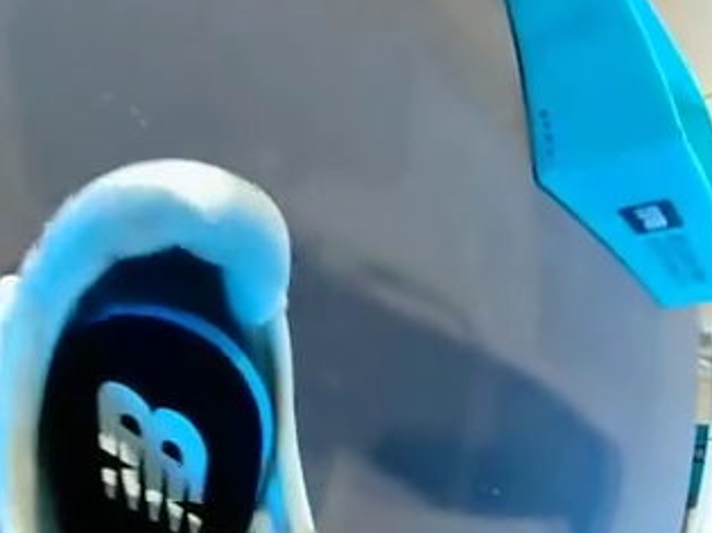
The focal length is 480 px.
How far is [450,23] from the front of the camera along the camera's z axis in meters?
0.367

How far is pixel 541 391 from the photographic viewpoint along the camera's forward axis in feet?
1.094

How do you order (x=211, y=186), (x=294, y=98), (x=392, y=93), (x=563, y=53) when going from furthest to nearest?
(x=563, y=53) → (x=392, y=93) → (x=294, y=98) → (x=211, y=186)

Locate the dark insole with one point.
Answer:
(161, 425)

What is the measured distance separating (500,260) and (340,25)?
18.7 cm

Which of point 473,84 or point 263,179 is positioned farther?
point 473,84

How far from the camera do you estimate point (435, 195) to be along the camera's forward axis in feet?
0.965

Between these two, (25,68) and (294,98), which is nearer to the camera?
(25,68)

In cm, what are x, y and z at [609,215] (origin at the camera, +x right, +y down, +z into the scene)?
(23.8, -5.8, 40.2)

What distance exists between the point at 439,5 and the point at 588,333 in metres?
0.308

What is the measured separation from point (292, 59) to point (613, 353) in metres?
0.397

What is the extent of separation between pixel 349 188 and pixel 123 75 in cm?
12.7

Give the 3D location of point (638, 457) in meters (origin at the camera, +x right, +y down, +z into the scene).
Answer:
(0.353, 0.197, 0.468)

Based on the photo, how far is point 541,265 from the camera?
1.180ft

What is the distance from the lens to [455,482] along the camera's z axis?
0.263 meters

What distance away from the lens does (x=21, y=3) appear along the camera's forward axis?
166 mm

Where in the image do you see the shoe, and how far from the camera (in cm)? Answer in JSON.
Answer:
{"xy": [25, 380], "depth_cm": 8.0}

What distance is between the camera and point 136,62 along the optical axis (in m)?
0.196

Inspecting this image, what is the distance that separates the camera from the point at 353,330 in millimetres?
235
